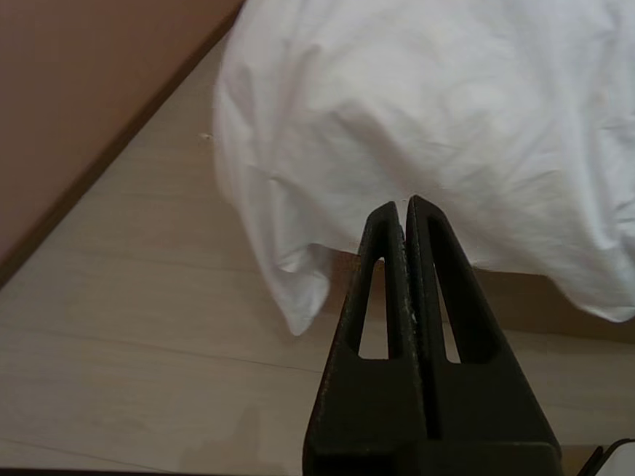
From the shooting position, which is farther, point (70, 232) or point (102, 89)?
point (102, 89)

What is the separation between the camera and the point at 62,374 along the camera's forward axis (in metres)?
0.89

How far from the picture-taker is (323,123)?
1.481 ft

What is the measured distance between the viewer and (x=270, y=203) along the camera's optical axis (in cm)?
53.3

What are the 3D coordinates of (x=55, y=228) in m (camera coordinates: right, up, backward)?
(-0.604, 0.022, -1.168)

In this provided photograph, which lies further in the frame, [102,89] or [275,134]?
[102,89]

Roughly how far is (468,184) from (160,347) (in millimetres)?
680

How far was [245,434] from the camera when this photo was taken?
2.513ft

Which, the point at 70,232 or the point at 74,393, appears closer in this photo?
the point at 74,393

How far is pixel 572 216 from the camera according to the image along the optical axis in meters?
0.41

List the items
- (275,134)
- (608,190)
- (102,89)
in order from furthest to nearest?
(102,89) > (275,134) > (608,190)

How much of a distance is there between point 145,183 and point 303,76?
0.90 metres

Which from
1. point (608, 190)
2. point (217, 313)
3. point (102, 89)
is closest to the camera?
point (608, 190)

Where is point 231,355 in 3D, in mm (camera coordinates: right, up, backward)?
(-150, -208, -869)

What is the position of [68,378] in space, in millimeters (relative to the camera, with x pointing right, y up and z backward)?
(-434, -247, -879)

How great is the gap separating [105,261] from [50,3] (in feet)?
1.92

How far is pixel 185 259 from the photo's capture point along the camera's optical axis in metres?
1.05

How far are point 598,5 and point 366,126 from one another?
0.23 meters

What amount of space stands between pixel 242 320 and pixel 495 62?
0.67 metres

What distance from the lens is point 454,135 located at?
0.42 m

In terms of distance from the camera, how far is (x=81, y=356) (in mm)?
911

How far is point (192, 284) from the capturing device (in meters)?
1.00

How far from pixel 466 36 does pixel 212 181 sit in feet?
2.92
